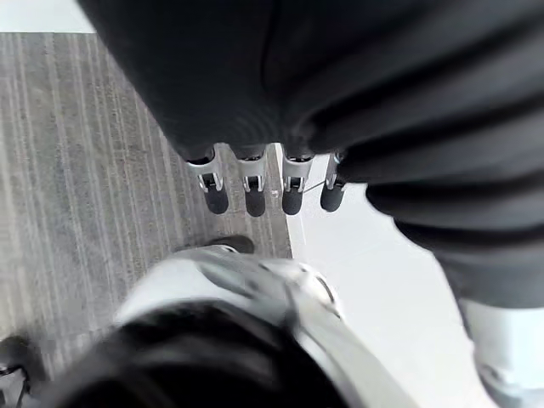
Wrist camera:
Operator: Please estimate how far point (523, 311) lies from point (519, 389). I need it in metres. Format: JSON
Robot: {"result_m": 0.058}
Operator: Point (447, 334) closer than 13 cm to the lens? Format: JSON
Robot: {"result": false}
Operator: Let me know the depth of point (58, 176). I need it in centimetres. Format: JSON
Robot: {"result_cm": 54.9}
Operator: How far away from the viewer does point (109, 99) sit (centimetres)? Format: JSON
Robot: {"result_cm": 58.7}
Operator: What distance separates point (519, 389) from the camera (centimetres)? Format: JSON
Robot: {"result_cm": 11.7}
